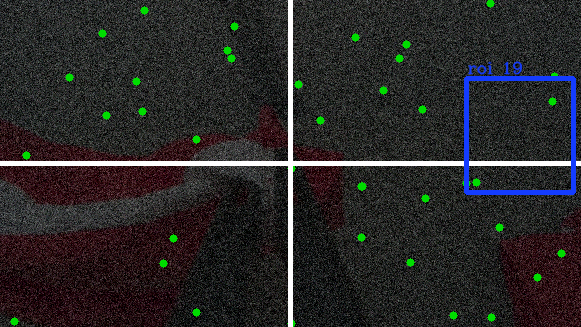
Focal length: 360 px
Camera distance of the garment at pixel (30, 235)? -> 116 mm
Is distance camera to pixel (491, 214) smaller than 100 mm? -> no
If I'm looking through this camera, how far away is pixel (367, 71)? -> 711 mm
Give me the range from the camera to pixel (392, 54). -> 678 mm
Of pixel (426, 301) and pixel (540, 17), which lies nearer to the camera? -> pixel (426, 301)
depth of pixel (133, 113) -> 877 mm
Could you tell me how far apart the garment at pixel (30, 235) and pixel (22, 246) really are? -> 4 mm
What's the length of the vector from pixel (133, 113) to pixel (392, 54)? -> 635 mm
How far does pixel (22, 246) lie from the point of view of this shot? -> 115 mm
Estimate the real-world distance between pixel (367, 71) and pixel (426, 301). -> 526 mm
